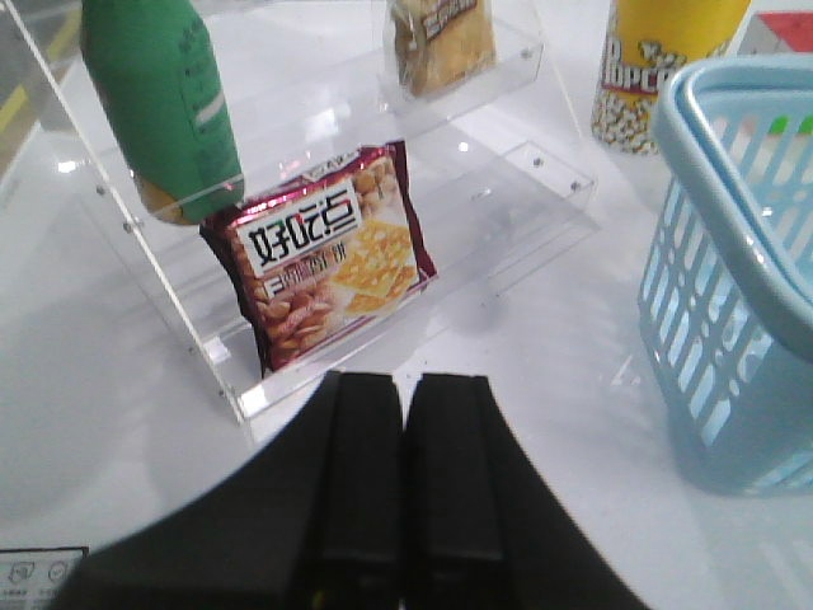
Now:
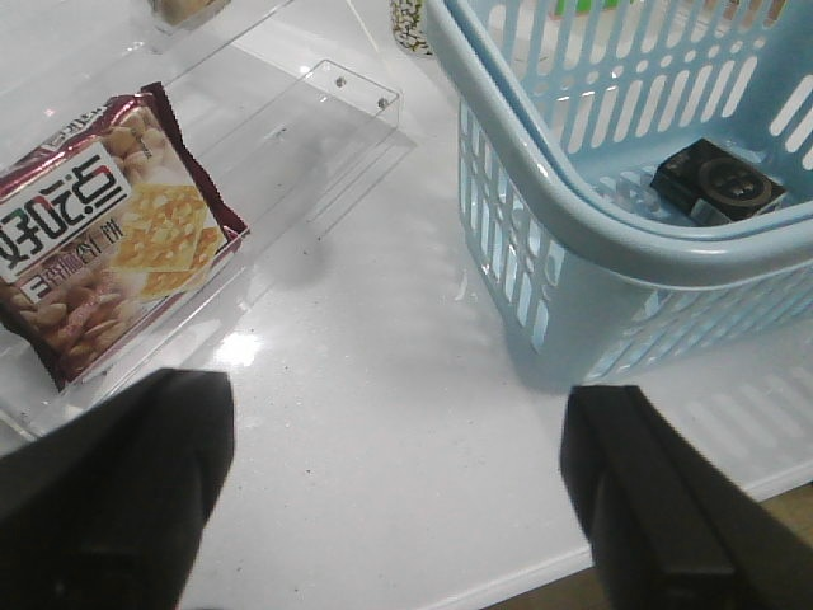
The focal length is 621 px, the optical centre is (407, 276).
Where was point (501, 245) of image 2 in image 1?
[685, 335]
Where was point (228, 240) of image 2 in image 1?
[419, 280]
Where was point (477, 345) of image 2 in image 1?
[637, 428]
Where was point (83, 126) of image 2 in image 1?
[338, 164]
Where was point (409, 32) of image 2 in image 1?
[609, 129]
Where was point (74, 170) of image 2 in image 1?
[326, 199]
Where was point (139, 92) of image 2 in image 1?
[384, 145]
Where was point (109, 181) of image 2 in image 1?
[348, 211]
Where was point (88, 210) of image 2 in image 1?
[327, 231]
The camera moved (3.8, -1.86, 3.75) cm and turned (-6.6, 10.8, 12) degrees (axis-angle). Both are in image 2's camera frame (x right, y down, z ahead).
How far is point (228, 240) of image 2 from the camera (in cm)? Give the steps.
Same point in image 1: (419, 280)
Lens distortion: small
Corrected for the turn = (419, 280) rotated by (6.6, -10.8, -12) degrees = (294, 218)
Disparity in x = 294 - 228 = 66 px
Pixels from centre = 294 - 407 = -113 px
Depth = (focal length * move right - pixels from centre * move ahead) / disparity = (621 * 3.8 - (-113) * 3.75) / 66 = (2359.8 - (-423.75)) / 66 = 2783.55 / 66 = 42.2 cm
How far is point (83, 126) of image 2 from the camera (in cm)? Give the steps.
Same point in image 1: (338, 164)
Lens distortion: small
Corrected for the turn = (338, 164) rotated by (6.6, -10.8, -12) degrees = (181, 113)
Disparity in x = 181 - 83 = 98 px
Pixels from centre = 181 - 407 = -226 px
Depth = (focal length * move right - pixels from centre * move ahead) / disparity = (621 * 3.8 - (-226) * 3.75) / 98 = (2359.8 - (-847.5)) / 98 = 3207.3 / 98 = 32.7 cm
